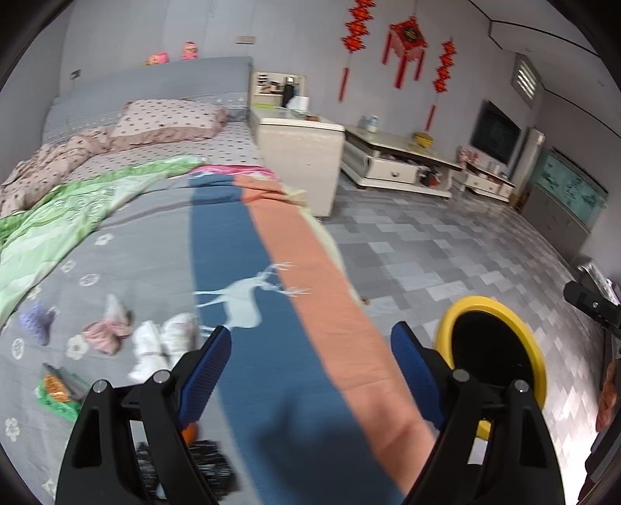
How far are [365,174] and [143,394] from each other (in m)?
2.069

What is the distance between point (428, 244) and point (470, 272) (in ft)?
1.232

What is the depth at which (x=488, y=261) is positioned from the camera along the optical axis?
1566 millimetres

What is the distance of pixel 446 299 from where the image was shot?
1.150m

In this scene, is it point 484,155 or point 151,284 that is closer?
point 151,284

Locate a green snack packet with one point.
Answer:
(58,392)

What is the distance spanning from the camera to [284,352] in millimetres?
273

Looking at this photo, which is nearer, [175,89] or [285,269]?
[285,269]

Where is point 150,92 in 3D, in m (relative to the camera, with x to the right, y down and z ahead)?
(-1.193, -1.280, 1.110)

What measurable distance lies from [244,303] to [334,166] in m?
1.106

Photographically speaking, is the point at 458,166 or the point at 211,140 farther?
the point at 458,166

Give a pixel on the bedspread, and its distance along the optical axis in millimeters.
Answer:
(155, 233), 412 millimeters

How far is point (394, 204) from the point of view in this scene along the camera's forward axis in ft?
6.324

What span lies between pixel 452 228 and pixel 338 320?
1990mm

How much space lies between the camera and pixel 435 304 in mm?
1108

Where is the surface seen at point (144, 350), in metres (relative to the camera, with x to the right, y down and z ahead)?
(-0.196, 0.100, 0.219)

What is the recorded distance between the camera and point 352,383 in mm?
255

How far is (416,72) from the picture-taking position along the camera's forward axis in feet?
5.946

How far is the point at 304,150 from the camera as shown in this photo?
112.2 centimetres
